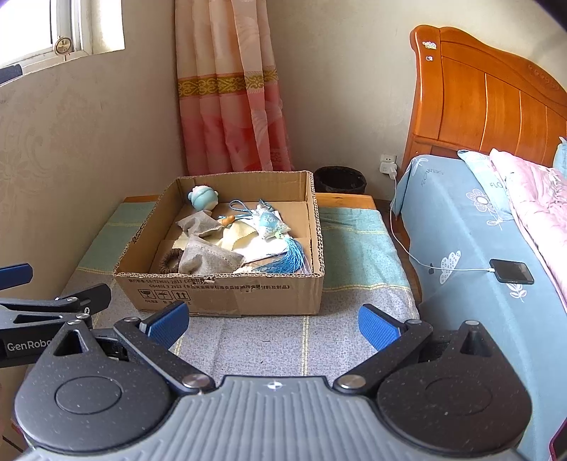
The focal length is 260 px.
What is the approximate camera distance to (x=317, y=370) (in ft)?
0.89

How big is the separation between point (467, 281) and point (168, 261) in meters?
0.71

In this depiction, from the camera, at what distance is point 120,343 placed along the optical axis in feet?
0.24

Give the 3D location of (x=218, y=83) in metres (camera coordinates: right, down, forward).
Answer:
(-0.177, -0.504, 0.710)

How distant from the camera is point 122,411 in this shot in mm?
40

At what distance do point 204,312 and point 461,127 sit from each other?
1220 mm

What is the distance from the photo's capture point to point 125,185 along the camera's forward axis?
22.14 inches

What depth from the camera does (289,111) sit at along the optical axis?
3.676 feet

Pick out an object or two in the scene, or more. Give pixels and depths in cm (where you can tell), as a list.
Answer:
- charging phone (510, 271)
- blue sheet (471, 227): 62.4 cm
- tassel (271, 225): 38.8 cm
- black bin (340, 179): 125.8 cm
- open cardboard box (227, 294): 29.1 cm
- light-blue round plush toy (203, 198): 43.9 cm

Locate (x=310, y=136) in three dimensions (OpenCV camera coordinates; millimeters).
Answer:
(171, -515, 1194)

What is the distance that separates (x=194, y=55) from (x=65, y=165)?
1.838 ft

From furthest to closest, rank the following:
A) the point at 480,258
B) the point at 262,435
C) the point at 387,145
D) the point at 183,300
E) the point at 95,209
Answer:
the point at 387,145 > the point at 480,258 > the point at 95,209 > the point at 183,300 > the point at 262,435

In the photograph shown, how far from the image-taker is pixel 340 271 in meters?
0.37

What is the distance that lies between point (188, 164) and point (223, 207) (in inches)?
19.56

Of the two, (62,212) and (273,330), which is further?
(62,212)

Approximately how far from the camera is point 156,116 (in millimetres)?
654

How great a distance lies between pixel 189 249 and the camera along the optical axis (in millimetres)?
351

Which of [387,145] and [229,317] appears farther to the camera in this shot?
[387,145]
